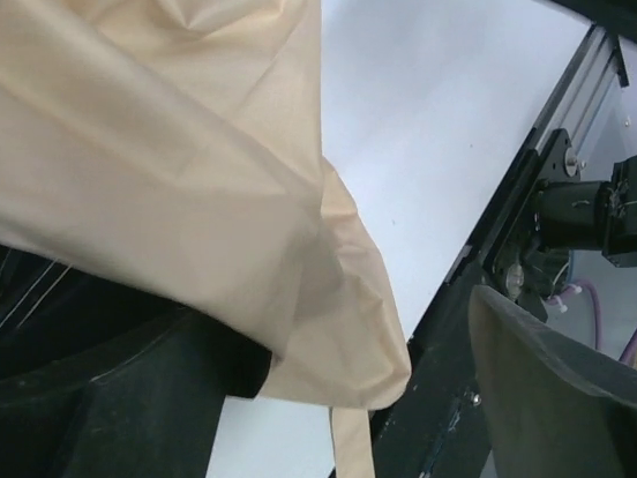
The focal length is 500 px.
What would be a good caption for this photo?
A wrist camera's view of a robot gripper at a piece of beige fabric over a white table.

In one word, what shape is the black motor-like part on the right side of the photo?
Cylindrical

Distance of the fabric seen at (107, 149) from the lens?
about 4.1 inches

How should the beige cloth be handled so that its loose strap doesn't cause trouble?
Lift it gently and keep the dangling strap clear of the machinery at the table's edge.

